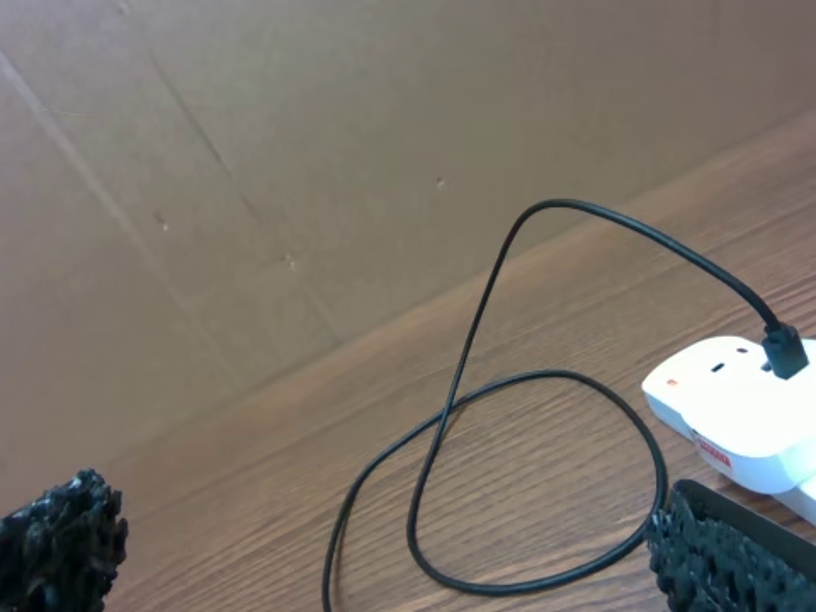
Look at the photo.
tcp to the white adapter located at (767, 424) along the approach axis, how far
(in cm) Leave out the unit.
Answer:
11.5
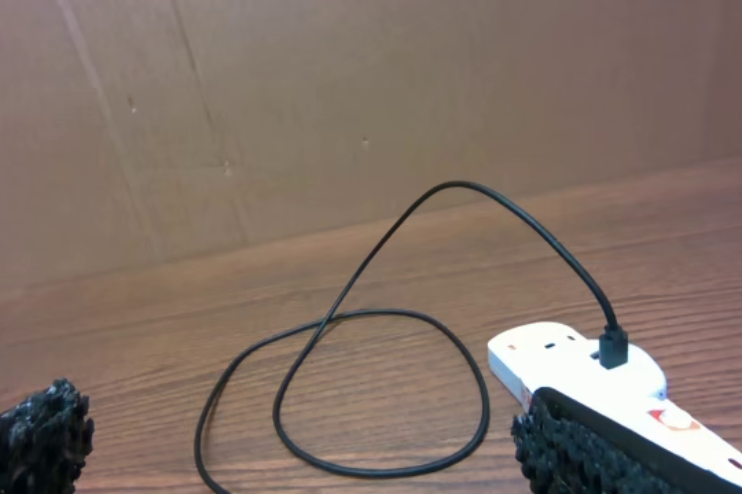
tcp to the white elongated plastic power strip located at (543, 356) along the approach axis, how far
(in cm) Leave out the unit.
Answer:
17.3
